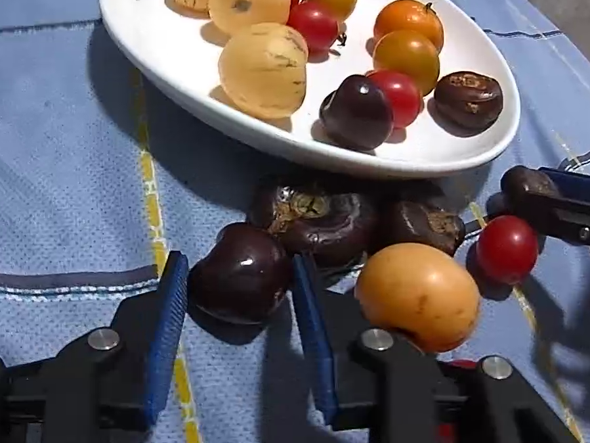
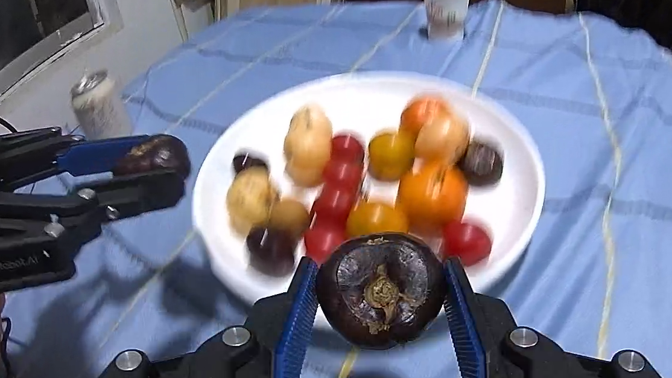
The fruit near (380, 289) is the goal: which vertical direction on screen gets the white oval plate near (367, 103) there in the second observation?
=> Down.
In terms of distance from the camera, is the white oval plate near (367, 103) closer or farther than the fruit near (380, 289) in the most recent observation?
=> Farther.
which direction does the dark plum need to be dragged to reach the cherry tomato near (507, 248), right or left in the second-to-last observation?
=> Right.
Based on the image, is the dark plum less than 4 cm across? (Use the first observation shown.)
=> Yes.
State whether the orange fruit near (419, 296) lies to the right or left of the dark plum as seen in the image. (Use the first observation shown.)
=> Right.
